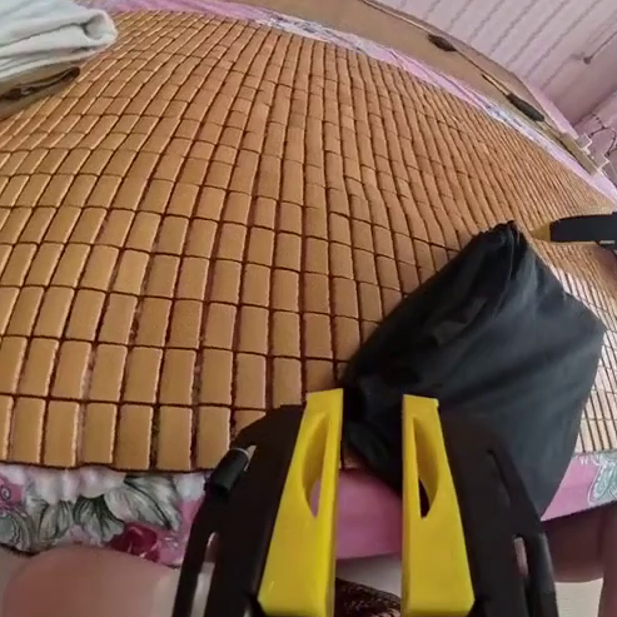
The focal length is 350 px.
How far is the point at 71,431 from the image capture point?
7.46 inches

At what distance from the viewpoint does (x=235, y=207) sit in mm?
326

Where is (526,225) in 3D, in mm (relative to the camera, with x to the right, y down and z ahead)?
(351, -155, 513)

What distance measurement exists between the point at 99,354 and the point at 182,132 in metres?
0.273

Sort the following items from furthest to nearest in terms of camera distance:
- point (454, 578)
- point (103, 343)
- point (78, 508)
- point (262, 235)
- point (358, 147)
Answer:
point (358, 147) → point (262, 235) → point (103, 343) → point (78, 508) → point (454, 578)

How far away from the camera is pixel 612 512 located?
328 millimetres

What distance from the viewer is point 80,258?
25.5 centimetres

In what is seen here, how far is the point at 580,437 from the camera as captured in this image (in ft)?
0.989

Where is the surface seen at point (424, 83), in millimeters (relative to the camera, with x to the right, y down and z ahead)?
(246, -556, 743)

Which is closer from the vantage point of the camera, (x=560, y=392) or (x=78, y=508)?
(x=78, y=508)

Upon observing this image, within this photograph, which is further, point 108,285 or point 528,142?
point 528,142

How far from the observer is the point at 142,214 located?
294 millimetres

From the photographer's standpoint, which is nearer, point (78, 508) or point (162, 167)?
point (78, 508)

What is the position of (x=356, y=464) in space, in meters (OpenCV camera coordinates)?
(0.031, 0.107, 0.223)

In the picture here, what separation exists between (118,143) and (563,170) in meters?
1.066

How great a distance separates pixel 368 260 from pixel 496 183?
392 mm

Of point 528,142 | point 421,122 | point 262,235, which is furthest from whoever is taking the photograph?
point 528,142

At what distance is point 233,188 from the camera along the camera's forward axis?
339 mm

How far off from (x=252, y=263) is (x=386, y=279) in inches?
4.95

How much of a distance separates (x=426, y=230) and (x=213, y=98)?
1.075 feet

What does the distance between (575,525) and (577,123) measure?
7.480 ft

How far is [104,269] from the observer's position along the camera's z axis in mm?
257

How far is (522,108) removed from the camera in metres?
1.013
